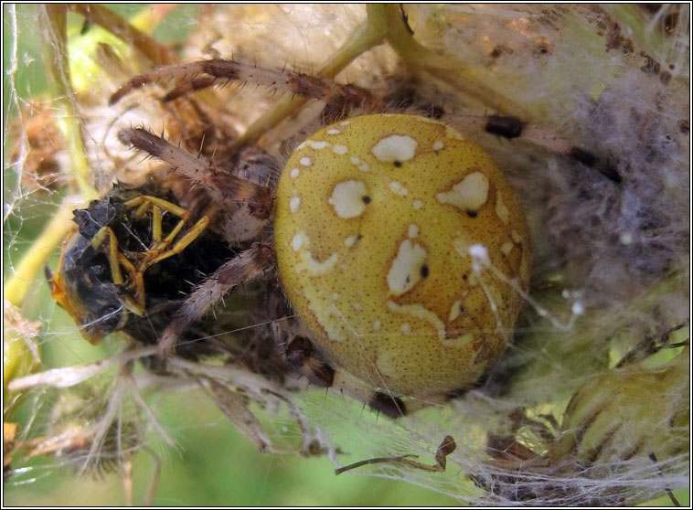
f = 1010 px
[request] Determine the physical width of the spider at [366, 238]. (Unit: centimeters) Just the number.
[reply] 1.4
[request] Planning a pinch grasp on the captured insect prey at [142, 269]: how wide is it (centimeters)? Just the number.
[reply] 0.8
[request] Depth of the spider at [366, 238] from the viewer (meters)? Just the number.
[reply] 0.047
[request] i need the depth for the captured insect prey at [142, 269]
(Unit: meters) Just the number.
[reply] 0.050
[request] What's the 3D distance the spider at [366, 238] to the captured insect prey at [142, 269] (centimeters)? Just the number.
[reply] 1.1
